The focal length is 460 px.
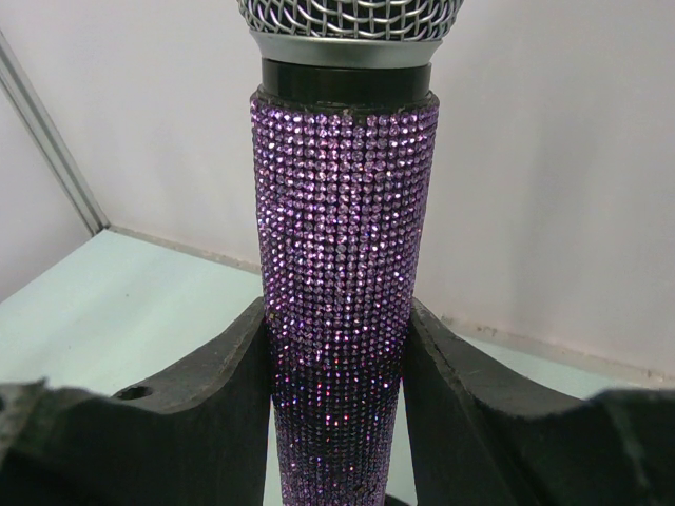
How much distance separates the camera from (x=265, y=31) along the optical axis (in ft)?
0.269

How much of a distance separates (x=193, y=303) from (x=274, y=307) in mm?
553

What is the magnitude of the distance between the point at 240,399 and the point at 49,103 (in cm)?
79.0

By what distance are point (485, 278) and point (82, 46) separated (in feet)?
1.886

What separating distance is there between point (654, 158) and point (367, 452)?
33.9 cm

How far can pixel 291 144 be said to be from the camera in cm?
8.7

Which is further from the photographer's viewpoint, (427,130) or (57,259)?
(57,259)

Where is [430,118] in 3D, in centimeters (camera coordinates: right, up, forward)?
(1.9, 2.7, 9.0)

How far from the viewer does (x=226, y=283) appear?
2.132 ft

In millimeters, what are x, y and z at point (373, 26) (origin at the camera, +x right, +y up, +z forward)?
(6, 38, 76)

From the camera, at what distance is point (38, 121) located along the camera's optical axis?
0.722 m

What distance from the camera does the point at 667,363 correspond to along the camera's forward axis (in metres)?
0.440

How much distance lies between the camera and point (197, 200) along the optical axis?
0.661m

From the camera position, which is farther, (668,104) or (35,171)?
(35,171)

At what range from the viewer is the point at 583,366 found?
0.468m

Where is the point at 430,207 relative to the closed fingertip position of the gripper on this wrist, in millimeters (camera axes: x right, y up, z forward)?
(95, 65, 317)

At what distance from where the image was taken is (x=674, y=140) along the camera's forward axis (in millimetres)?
325

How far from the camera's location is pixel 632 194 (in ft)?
1.189

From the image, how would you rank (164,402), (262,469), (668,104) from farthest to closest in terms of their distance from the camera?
(668,104) > (262,469) > (164,402)

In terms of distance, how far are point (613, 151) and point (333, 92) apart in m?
0.347

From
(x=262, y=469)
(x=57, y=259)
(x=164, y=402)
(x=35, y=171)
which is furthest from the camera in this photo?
(x=57, y=259)

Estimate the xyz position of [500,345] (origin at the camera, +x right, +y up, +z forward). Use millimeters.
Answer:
(182, -103, 506)

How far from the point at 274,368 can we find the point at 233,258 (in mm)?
601

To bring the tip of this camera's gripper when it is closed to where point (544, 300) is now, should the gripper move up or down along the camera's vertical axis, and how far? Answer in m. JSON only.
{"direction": "down", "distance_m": 0.032}

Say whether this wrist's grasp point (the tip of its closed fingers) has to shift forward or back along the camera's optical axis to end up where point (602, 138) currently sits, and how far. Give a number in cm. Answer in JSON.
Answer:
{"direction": "forward", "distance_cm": 19.9}

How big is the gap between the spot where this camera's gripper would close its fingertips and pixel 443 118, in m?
0.301

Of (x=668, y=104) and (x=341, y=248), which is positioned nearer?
(x=341, y=248)
